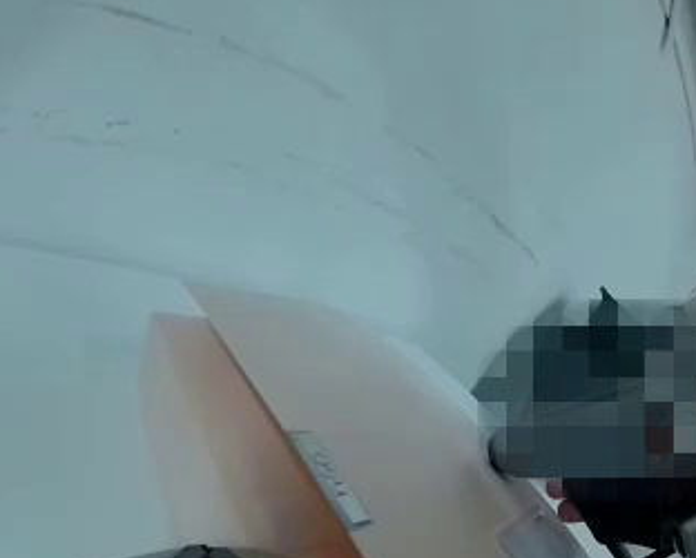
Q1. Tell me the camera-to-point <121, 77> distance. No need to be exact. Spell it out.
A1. thirty-three centimetres

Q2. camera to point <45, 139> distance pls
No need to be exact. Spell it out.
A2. thirty centimetres

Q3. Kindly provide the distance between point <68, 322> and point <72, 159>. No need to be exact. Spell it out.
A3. twenty-three centimetres

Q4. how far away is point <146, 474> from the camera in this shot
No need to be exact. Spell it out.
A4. fifteen centimetres

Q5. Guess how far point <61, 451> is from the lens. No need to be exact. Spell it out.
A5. twelve centimetres

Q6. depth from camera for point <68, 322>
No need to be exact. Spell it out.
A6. twenty-three centimetres

